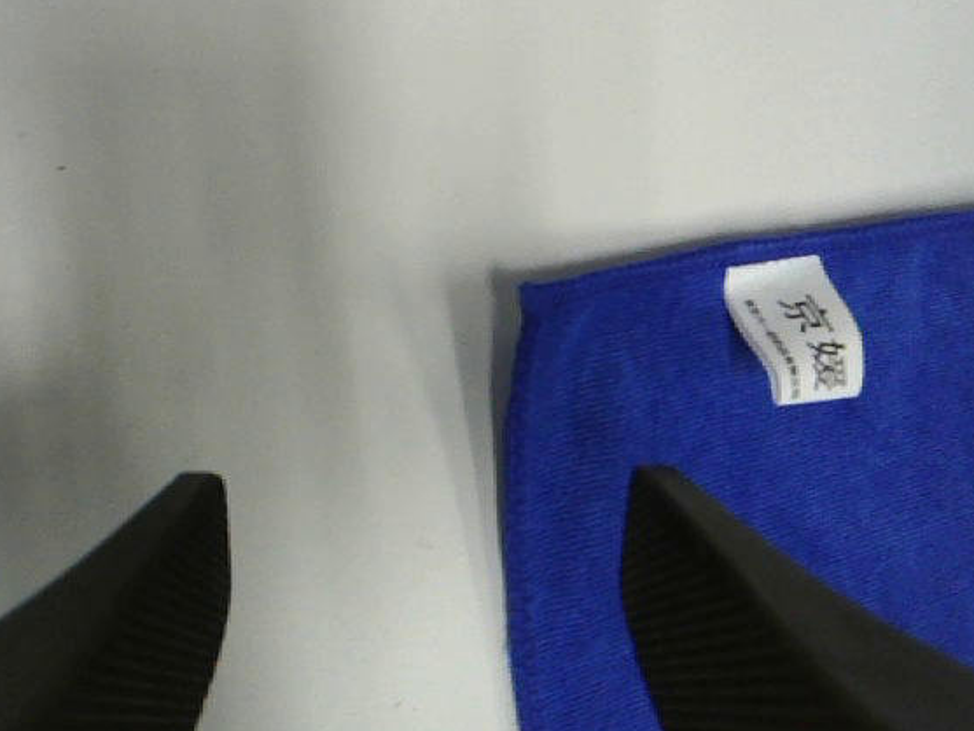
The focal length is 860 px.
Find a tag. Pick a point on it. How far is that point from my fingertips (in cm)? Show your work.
Where the fingertips would meet: at (422, 533), depth: about 12.1 cm
Tag: at (793, 327), depth: about 18.8 cm
Ahead = object depth - fingertip depth = 18.8 - 12.1 = 6.7 cm
Right of the fingertips: about 8.0 cm
Down from the fingertips: about -2.7 cm
Straight-line distance = sqrt(ahead^2 + right^2 + down^2) = sqrt(6.7^2 + 8.0^2 + (-2.7)^2) = 10.8 cm
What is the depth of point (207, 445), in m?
0.161
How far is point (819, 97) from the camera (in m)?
0.204
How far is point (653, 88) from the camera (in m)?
0.189
